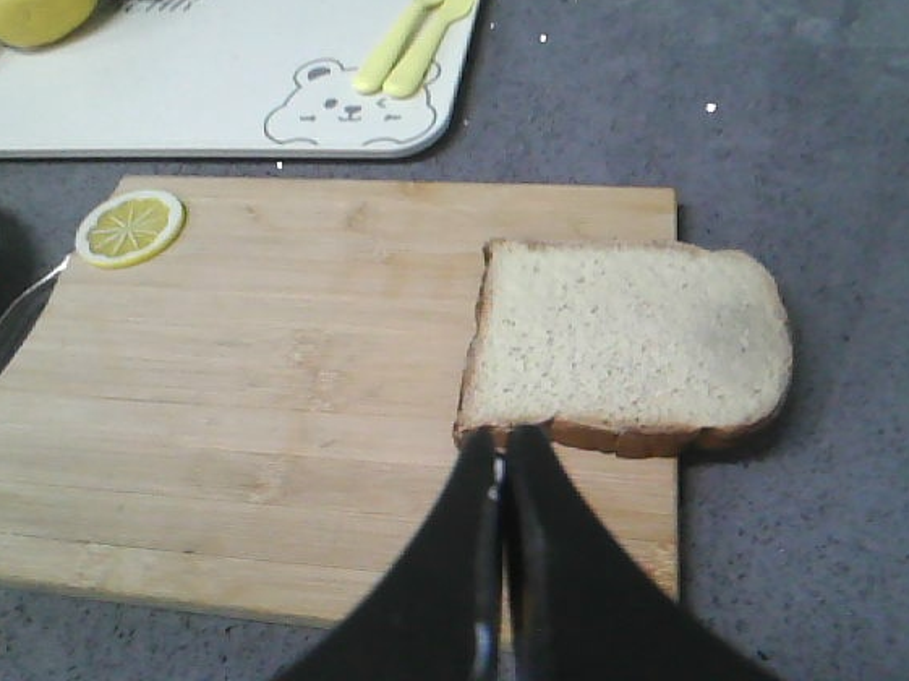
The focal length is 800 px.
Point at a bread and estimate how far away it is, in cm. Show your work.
Position in the image: (644, 349)
Edges: (470, 346), (791, 352)
Apparent span = √((791 − 470)² + (352 − 346)²) = 321 px
Real span ≈ 13.7 cm
Depth = focal length × real span / apparent span = 800 × 13.7 / 321 = 34.1 cm
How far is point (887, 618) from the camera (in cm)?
29.5
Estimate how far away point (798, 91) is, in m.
0.50
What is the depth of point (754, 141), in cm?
47.1
